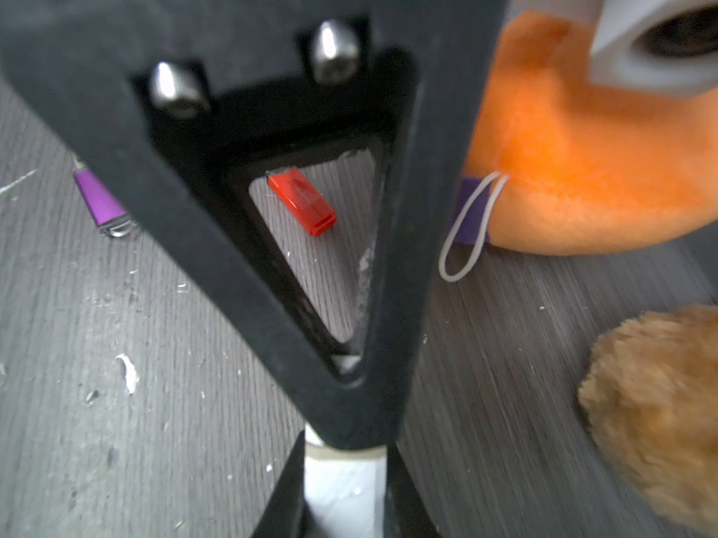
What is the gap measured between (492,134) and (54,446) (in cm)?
19.2

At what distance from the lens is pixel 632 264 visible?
18.7 centimetres

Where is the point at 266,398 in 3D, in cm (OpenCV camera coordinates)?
(-3.8, 4.9, 12.1)

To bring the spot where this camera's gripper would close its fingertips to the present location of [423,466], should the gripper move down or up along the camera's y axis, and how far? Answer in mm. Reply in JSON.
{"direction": "down", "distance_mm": 23}

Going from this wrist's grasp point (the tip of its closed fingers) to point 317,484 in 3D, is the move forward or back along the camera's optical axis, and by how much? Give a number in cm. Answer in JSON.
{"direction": "back", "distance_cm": 3.1}

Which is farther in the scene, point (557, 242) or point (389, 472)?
point (557, 242)

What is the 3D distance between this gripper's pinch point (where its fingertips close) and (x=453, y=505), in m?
0.059

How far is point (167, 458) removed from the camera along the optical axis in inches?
4.24

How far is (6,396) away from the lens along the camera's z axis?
106 mm

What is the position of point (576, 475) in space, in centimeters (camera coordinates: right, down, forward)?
(9.3, 8.3, 13.2)

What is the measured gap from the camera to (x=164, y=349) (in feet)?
0.400

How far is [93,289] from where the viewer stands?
12.6cm

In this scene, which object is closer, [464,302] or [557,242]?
[557,242]

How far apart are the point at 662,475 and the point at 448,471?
65mm

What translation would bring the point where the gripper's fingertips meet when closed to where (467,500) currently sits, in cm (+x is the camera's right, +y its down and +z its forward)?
(4.6, 3.4, 2.6)

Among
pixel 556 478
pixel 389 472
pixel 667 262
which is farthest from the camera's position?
pixel 667 262

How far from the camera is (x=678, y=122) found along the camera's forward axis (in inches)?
3.74

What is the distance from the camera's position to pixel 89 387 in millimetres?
112

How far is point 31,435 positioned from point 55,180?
109mm

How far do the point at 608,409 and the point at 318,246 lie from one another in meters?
0.130

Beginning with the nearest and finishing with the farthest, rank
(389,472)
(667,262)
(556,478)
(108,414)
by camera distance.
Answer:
(389,472)
(108,414)
(556,478)
(667,262)

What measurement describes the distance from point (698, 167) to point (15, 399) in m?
0.243

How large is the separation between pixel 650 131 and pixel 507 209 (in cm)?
4.3

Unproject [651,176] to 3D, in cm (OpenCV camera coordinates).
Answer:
(9.1, -2.7, 9.8)

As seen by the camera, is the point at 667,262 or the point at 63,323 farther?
the point at 667,262

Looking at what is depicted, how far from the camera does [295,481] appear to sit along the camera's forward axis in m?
0.073

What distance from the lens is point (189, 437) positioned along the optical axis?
0.112 metres
